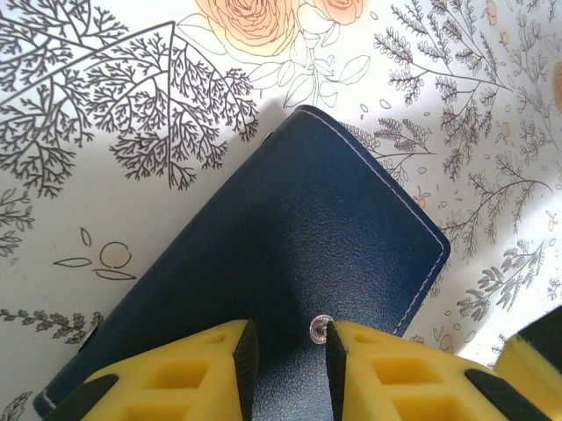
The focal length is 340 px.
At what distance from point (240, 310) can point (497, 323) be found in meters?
0.180

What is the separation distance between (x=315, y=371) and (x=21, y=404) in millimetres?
74

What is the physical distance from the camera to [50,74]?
8.2 cm

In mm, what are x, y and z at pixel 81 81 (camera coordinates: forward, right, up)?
(85, -51, 33)

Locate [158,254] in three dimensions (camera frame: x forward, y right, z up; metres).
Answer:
(0.096, -0.035, -0.012)

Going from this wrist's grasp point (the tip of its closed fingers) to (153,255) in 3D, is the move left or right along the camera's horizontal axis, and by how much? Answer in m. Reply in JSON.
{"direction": "left", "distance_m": 0.038}

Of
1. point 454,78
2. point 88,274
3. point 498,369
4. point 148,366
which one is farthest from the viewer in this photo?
point 454,78

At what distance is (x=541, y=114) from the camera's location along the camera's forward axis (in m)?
0.232

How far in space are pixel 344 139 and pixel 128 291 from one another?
78 millimetres

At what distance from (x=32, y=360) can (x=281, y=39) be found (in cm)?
11.8

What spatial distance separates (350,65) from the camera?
0.444 ft

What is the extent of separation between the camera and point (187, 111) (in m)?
0.100

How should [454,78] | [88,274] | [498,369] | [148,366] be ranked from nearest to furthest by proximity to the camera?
1. [148,366]
2. [88,274]
3. [498,369]
4. [454,78]

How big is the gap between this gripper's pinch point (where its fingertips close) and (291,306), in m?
0.008

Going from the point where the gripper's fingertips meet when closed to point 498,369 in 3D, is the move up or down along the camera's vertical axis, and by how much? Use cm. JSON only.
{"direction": "down", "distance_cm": 2.2}

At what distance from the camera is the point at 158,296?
0.279 ft

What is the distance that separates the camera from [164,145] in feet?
0.318

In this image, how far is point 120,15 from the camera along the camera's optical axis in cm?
9.0

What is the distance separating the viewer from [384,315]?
0.363 feet

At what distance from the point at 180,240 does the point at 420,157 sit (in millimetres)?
119

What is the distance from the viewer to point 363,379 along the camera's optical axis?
61 millimetres

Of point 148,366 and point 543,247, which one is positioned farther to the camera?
point 543,247

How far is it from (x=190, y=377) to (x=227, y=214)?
1.62 inches

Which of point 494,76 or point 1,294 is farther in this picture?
point 494,76

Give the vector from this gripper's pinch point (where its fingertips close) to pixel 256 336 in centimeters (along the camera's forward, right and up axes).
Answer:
(0.0, -0.9, 0.0)

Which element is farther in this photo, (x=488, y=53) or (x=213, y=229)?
(x=488, y=53)

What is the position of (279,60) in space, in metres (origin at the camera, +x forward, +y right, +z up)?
(0.117, -0.001, 0.052)
